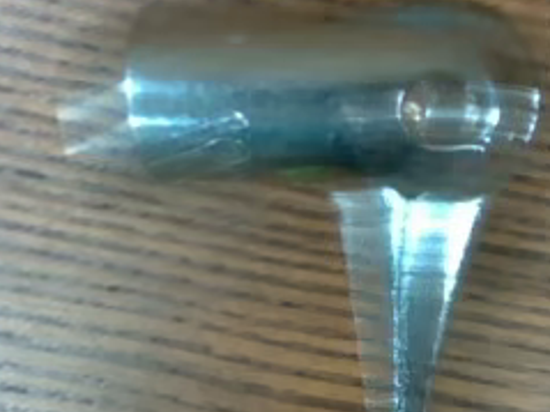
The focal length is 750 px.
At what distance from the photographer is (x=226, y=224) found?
0.278 ft

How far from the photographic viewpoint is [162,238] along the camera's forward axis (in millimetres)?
87

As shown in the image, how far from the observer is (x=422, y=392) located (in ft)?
0.280

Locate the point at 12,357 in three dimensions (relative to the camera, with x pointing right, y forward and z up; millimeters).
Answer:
(-31, 94, -19)

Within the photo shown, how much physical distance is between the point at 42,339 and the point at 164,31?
0.131 ft

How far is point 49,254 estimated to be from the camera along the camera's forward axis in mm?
90

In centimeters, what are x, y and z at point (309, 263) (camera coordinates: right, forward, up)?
(0.4, 8.4, -0.7)

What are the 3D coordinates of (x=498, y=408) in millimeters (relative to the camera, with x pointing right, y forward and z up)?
(27, 85, -24)

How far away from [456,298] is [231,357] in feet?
0.091

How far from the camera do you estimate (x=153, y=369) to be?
0.300 ft

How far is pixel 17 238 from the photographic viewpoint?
0.090 meters

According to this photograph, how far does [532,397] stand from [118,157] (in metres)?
0.054

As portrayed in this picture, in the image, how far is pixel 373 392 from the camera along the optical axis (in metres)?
0.087

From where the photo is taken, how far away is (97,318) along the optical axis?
9.1 cm

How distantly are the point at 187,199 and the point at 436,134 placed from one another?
2.9cm

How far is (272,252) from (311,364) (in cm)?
1.5

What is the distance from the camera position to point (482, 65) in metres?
0.072
